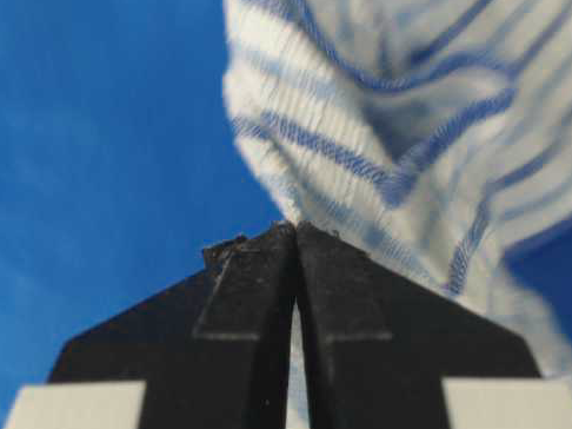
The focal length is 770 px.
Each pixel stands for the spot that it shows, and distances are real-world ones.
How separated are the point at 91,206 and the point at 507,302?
152mm

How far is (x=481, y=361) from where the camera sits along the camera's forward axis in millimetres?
82

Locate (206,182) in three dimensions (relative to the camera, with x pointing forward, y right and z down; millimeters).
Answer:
(280, -29, -12)

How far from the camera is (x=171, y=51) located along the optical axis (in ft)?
0.953

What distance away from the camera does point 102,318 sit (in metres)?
0.272

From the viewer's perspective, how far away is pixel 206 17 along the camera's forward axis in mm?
293

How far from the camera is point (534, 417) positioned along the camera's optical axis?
0.252 feet

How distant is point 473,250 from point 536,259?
0.101 feet

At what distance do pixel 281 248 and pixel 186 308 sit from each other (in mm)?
35

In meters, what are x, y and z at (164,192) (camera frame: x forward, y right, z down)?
(0.279, -0.044, -0.008)

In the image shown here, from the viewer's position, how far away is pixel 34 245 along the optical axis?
278 mm

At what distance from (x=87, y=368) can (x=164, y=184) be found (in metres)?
0.202

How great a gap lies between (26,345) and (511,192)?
0.589ft

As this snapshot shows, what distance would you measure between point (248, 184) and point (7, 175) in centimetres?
8.9

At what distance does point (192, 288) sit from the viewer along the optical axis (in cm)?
11.0

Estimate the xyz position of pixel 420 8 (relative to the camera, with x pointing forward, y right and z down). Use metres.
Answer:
(0.285, 0.050, -0.077)

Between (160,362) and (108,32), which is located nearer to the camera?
(160,362)

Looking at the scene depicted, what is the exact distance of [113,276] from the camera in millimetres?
274

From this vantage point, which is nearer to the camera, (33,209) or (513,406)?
(513,406)

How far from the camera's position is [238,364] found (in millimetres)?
84

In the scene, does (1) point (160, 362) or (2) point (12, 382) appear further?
(2) point (12, 382)
